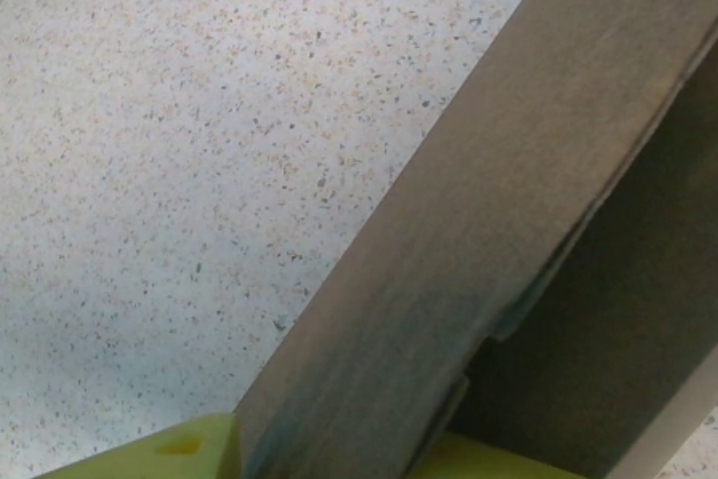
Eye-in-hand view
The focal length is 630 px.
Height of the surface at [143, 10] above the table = 0.0 centimetres
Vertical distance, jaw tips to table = 17.0 centimetres
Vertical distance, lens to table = 25.4 centimetres
